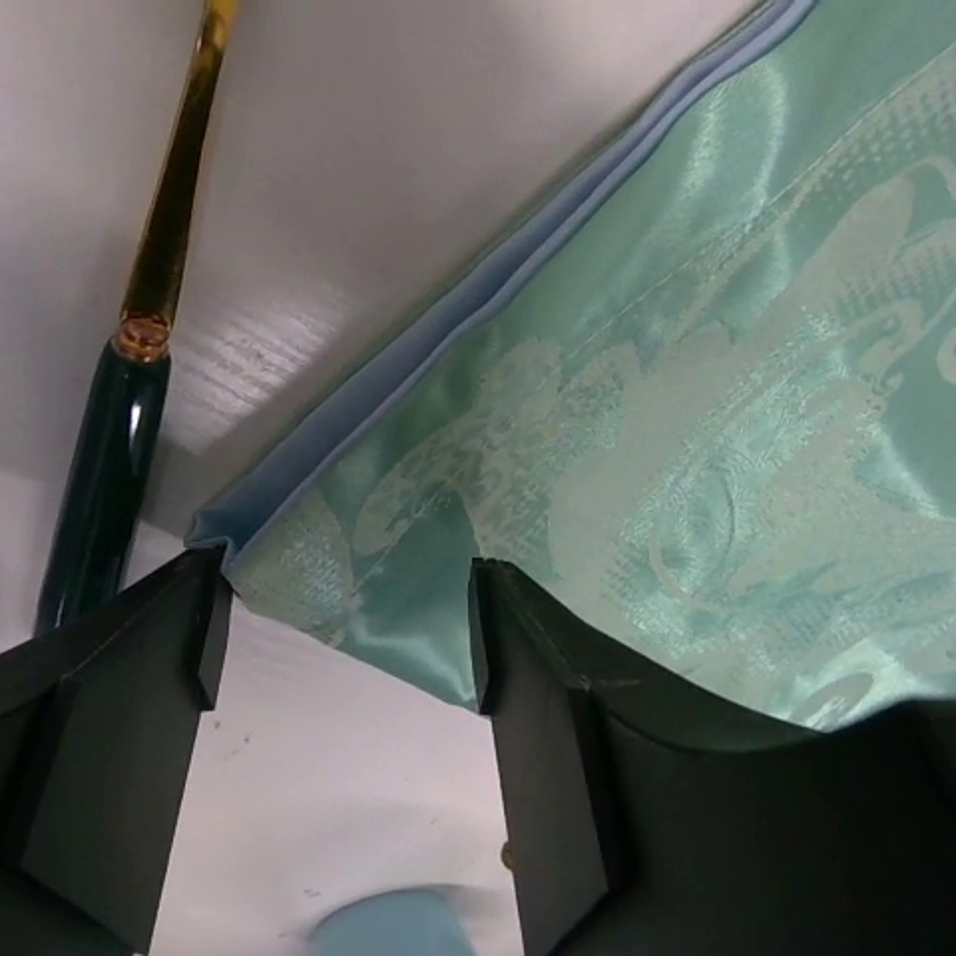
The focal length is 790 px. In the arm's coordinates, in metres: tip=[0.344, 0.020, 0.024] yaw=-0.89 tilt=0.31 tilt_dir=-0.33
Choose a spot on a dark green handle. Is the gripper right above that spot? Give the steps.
Dark green handle: at (112, 457)
Where the gripper would land: (337, 548)
Error right in the picture ≈ -0.037 m
Error up in the picture ≈ 0.030 m
Picture right, in the arm's axes = (cos(yaw), sin(yaw)) = (cos(-0.89), sin(-0.89)) = (0.629, -0.777)
Picture up, in the arm's axes = (-sin(yaw), cos(yaw)) = (0.777, 0.629)
Move = error right × picture right + error up × picture up = -0.037 × (0.629, -0.777) + 0.030 × (0.777, 0.629) = (0.000, 0.048) m
Target = tip + move = (0.344, 0.020) + (0.000, 0.048) = (0.344, 0.068) m
Distance to move = √(0.000² + 0.048²) = 0.048 m
Lined up (within 0.02 m)? 0.048 ≥ 0.02, so no
